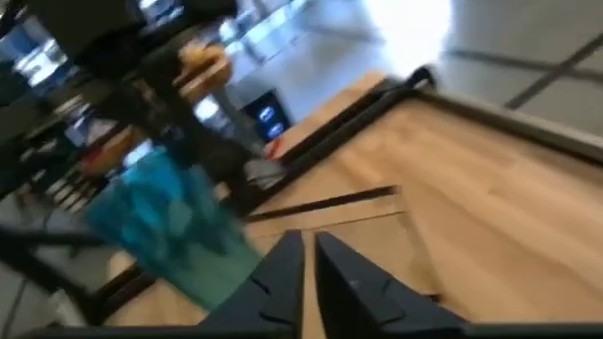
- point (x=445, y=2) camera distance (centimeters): 325.7
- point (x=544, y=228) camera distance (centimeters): 42.7
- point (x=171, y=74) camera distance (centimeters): 26.5
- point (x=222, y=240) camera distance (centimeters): 27.3
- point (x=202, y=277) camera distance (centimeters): 26.9
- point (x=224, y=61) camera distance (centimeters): 181.7
